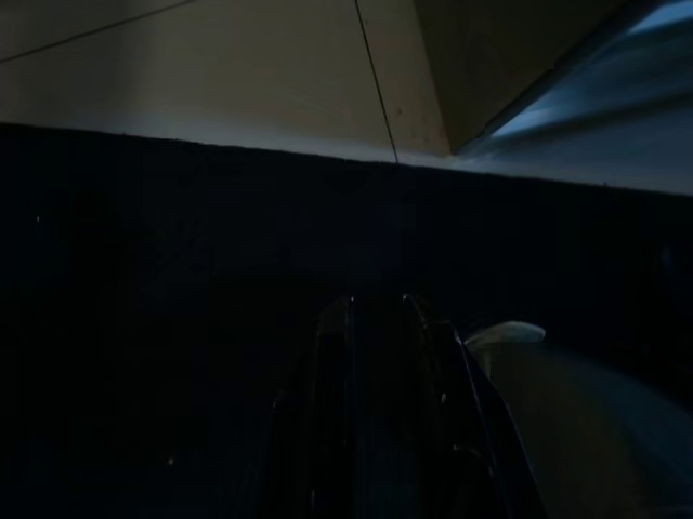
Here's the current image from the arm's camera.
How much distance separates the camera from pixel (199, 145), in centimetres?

67.5 centimetres

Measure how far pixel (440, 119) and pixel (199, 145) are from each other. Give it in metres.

0.370 metres

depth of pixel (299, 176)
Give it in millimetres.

669 millimetres

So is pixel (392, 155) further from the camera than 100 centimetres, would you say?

no

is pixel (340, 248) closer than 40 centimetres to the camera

no

